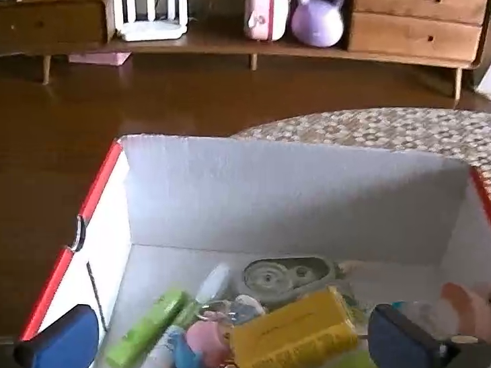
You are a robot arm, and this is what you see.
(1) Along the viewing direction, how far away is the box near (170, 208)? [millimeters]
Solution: Around 401mm.
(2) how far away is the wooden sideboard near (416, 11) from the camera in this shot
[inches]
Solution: Around 61.1in.
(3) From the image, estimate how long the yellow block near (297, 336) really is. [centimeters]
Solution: Around 7.1cm.
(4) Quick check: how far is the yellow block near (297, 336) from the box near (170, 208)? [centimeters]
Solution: Around 16.5cm.
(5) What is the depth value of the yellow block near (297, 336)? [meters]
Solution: Around 0.279m.
